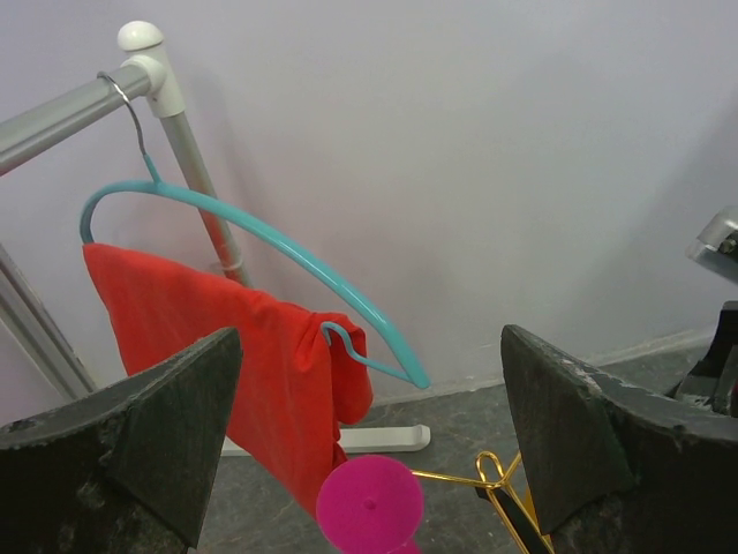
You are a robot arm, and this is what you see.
How much more forward travel do the fingers need to be level with the red cloth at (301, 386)? 6.4 cm
What is the forward (approach-axis) distance from the jaw tips to the rack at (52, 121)? 13.9 cm
To center the gripper on the rack, go left or right? Left
Sideways move to line up with the red cloth, please. Left: 5.0 cm
